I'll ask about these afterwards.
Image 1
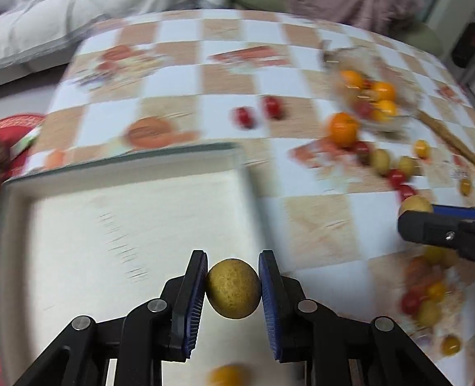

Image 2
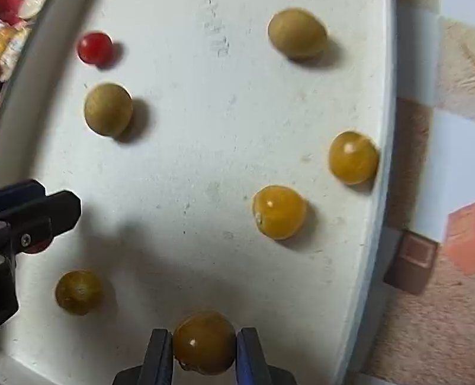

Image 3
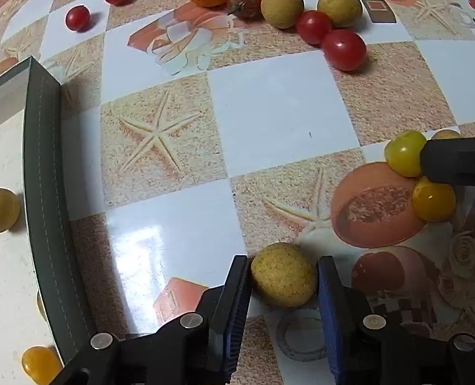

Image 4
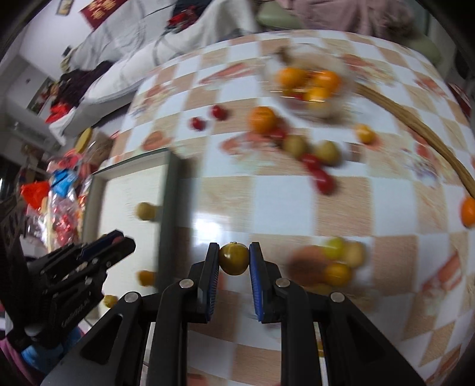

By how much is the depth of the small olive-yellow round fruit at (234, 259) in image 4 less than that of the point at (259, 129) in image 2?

6.7 centimeters

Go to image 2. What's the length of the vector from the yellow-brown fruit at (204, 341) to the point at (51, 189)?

roughly 14.1 centimeters

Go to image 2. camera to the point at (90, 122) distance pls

roughly 17.1 centimeters

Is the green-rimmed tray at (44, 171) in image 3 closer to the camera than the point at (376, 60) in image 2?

yes

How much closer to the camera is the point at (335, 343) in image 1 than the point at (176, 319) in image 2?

9.9 centimeters

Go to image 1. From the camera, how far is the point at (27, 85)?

roughly 97.9 centimeters

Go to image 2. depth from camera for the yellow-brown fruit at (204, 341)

roughly 10.9 centimeters

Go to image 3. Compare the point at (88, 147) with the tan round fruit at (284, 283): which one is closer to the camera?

the tan round fruit at (284, 283)

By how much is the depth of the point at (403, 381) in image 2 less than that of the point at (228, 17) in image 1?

21.4 centimeters

